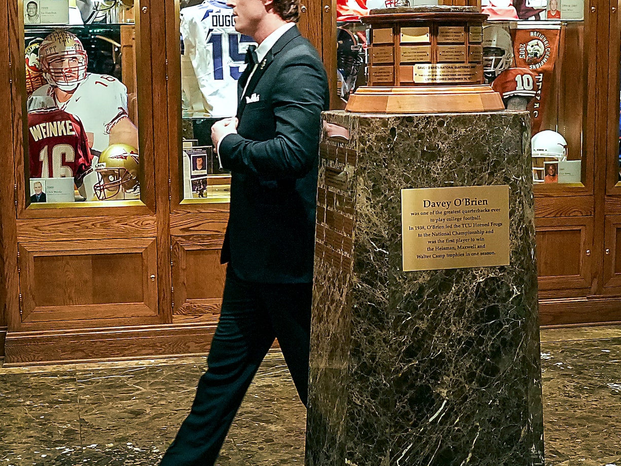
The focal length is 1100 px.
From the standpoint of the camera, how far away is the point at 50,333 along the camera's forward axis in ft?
17.1

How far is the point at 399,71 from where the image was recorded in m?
2.57

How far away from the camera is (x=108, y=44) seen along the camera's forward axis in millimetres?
5198

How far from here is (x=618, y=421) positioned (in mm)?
4242

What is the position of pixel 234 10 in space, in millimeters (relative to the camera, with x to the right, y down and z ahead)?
(-226, -664, 3267)

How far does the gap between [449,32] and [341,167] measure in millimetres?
409

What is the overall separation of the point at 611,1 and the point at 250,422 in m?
2.86

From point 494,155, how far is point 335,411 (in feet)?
2.40

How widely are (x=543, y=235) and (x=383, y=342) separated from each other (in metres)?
3.23

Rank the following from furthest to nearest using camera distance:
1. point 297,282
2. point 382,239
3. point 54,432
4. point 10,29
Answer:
point 10,29, point 54,432, point 297,282, point 382,239

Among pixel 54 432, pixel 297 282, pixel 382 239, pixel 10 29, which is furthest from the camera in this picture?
pixel 10 29

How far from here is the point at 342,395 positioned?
2649mm

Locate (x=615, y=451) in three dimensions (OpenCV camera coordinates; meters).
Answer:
(1.09, 0.78, 3.93)

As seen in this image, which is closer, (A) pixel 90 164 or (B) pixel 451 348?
(B) pixel 451 348

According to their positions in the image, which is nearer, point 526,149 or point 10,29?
point 526,149

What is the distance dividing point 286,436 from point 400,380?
64.4 inches

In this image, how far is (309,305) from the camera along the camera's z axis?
3232 mm

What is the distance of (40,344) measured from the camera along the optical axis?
521 cm

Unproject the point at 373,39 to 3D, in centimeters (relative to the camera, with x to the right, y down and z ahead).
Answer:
(15, -47, 262)

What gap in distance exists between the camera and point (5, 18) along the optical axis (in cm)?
504

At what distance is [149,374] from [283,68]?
2.30 meters

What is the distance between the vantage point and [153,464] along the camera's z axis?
3871 millimetres

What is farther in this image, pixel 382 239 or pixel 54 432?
pixel 54 432
